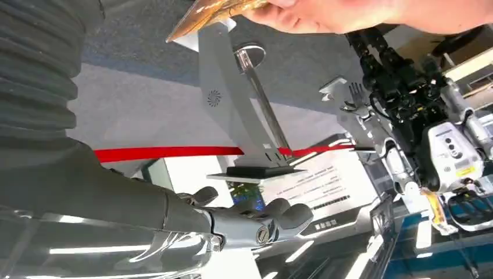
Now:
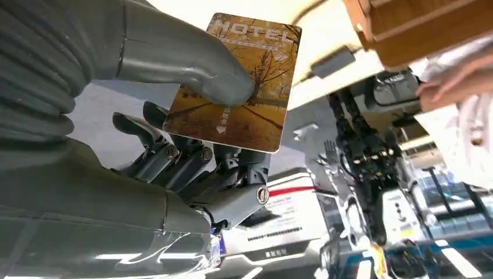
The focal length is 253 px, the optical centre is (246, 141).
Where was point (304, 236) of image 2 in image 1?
[353, 204]
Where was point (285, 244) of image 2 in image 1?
[334, 215]
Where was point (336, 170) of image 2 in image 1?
[367, 114]
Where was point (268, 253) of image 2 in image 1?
[317, 226]
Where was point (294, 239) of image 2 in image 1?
[343, 208]
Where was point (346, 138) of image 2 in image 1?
[374, 75]
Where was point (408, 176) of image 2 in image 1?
[460, 106]
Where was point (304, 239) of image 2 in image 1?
[353, 207]
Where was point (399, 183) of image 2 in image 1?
[448, 116]
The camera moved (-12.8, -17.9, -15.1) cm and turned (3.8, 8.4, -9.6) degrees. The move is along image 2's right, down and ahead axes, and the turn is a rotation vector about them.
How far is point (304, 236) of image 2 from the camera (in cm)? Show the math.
Match in image 1: (353, 204)
Lens distortion: small
With the camera's turn undone = (353, 204) rotated by (-3.8, -8.4, 9.6) degrees = (301, 232)
Disparity in y = 232 - 236 = -4 px, too small to triangulate
Depth ≈ 745.3 cm
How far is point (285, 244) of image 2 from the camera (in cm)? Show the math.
Match in image 1: (334, 215)
Lens distortion: small
With the camera's turn undone = (334, 215) rotated by (-3.8, -8.4, 9.6) degrees = (281, 241)
Disparity in x = 281 - 285 = -4 px, too small to triangulate
Depth ≈ 758.8 cm
